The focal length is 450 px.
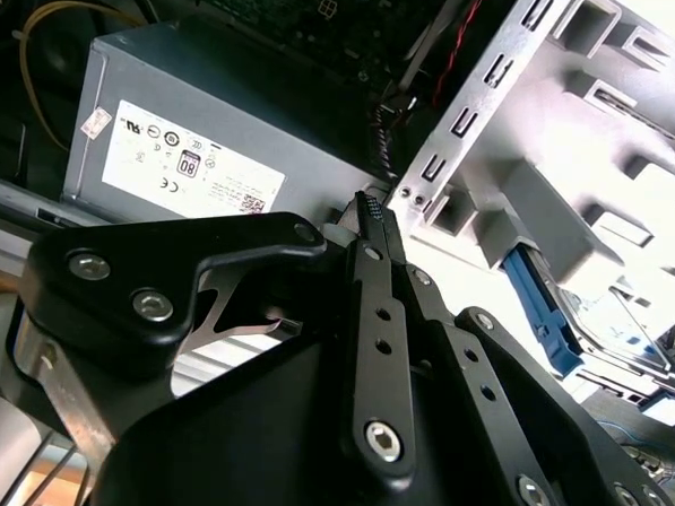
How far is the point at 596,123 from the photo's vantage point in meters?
0.33

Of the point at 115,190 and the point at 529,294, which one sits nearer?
the point at 115,190

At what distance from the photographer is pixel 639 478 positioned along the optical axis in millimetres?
80

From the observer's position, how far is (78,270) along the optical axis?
0.07 metres

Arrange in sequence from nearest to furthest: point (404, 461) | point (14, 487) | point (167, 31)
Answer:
1. point (404, 461)
2. point (167, 31)
3. point (14, 487)

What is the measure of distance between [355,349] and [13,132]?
8.26 inches

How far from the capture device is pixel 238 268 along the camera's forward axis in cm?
9.5

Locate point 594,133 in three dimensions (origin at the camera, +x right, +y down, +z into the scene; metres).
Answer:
(0.195, -0.091, 0.338)

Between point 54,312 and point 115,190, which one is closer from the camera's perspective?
point 54,312

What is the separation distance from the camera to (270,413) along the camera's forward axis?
6.9 centimetres

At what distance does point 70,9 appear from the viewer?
30.1 centimetres

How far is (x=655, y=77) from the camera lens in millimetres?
314

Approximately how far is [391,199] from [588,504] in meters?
0.14

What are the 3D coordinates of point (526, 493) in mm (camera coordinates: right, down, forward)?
(27, 34, 63)

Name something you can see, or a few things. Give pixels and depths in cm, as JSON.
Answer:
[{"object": "power supply", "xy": [202, 153], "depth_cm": 20.0}]

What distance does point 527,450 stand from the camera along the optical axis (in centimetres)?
7.2

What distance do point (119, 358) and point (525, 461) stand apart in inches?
2.57

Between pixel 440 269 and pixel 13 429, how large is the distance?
1.346ft
